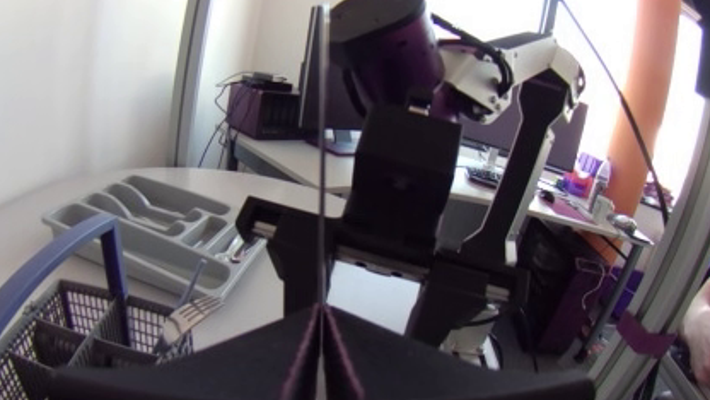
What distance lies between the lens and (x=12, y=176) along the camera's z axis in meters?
0.61

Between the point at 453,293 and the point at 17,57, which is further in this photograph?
the point at 17,57

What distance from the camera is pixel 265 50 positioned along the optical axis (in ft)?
7.22

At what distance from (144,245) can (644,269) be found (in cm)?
359.3

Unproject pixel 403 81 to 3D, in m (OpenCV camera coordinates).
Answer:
(0.027, -0.065, 0.204)

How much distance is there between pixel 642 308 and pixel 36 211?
0.93 meters

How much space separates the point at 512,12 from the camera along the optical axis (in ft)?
7.55

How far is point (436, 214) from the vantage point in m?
0.18

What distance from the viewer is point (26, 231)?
0.53 meters

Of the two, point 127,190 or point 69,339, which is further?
point 127,190

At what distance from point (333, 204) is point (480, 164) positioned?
126.4 centimetres

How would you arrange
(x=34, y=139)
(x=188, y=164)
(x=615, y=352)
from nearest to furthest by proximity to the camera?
(x=615, y=352), (x=34, y=139), (x=188, y=164)

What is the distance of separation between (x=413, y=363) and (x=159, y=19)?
1.36m

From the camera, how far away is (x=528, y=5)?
227.4 centimetres

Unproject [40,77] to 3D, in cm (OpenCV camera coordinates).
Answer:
(-70.2, -28.8, 62.9)

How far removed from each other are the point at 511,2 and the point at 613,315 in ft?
7.38

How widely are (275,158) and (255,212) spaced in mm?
1139

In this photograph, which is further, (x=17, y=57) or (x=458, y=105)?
(x=17, y=57)

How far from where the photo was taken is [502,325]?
1952 mm

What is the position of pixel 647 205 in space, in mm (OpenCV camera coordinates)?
(2411, 26, 2512)

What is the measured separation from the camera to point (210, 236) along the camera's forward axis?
662mm

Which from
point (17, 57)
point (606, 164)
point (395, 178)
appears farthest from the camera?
point (606, 164)

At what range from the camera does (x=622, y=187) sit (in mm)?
1867
